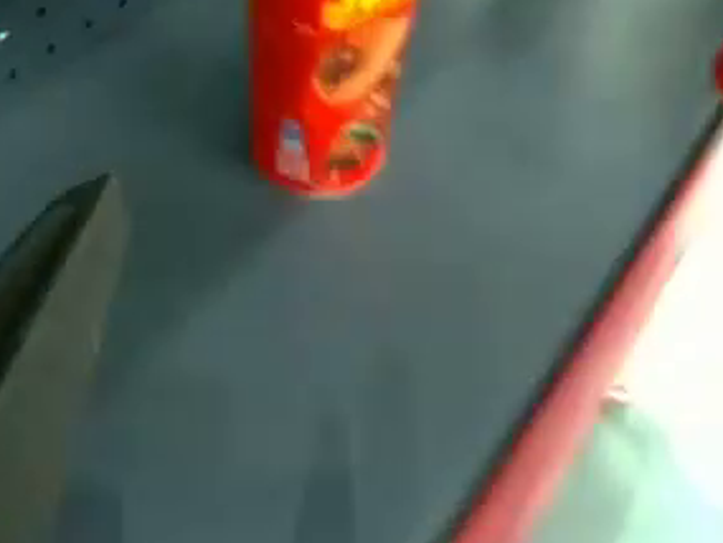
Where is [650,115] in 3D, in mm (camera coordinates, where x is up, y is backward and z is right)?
(85, -445, 157)

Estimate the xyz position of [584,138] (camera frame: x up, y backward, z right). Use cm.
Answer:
(7.0, -43.2, 11.7)

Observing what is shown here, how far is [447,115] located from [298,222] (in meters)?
0.105

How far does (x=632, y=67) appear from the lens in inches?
18.41

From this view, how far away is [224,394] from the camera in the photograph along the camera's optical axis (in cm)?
33.8

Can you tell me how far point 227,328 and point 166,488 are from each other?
0.234ft

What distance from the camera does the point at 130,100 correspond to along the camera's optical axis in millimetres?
426

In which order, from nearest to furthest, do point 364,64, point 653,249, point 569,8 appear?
point 364,64 < point 653,249 < point 569,8

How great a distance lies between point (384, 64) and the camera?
0.340m

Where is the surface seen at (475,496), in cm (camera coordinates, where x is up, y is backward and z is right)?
(-8.7, -32.2, 4.4)

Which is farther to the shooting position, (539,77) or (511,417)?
(539,77)

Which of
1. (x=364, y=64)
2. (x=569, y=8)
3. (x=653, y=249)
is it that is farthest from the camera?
(x=569, y=8)

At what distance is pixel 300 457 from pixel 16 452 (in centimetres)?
24.3

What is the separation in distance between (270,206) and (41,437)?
303mm

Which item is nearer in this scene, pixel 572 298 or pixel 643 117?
pixel 572 298

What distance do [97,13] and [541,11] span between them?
254 millimetres

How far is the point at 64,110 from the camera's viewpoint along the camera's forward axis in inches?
16.48

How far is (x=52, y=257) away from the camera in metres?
0.103

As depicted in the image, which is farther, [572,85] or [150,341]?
[572,85]

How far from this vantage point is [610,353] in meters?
0.370

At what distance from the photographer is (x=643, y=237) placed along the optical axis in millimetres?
401

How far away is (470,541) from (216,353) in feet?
0.413

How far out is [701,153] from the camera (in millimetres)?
435
